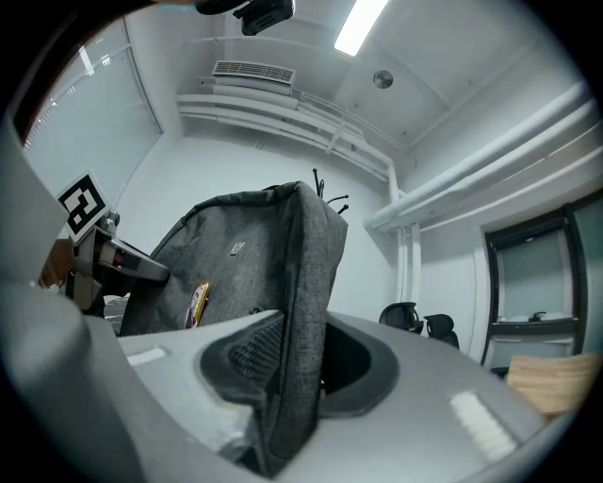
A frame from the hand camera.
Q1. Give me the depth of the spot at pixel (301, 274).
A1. Maybe 0.101 m.

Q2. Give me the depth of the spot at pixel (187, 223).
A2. Maybe 0.201 m.

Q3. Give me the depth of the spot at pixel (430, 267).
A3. Maybe 1.157 m.

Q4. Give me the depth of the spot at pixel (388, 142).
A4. Maybe 1.524 m.

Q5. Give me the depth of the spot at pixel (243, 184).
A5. Maybe 1.410 m.

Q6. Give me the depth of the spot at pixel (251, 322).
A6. Maybe 0.076 m.

